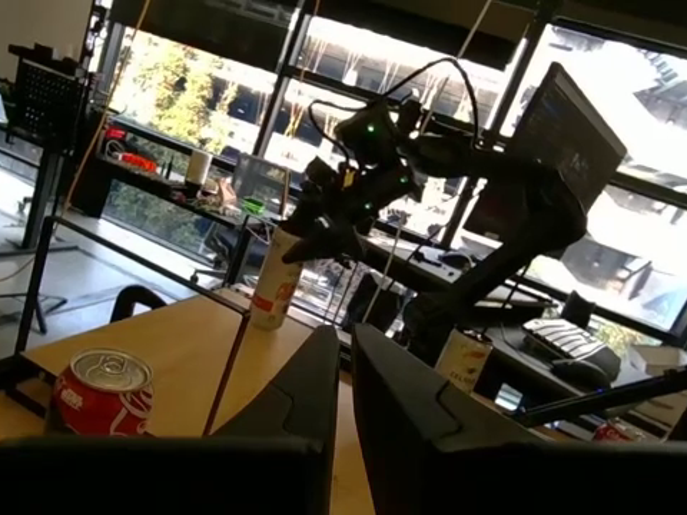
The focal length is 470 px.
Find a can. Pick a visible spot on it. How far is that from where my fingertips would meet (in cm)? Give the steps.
Where the fingertips would meet: pixel (340, 343), depth ≈ 11.0 cm
Can: pixel (100, 405), depth ≈ 29.1 cm
Ahead = object depth - fingertip depth = 29.1 - 11.0 = 18.1 cm
Right of the fingertips ≈ -13.4 cm
Down from the fingertips ≈ 7.1 cm
Straight-line distance = √(ahead² + right² + down²) = √(18.1² + (-13.4)² + 7.1²) = 23.6 cm
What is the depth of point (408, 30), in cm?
295.4
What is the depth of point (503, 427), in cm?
6.0
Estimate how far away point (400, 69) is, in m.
3.143
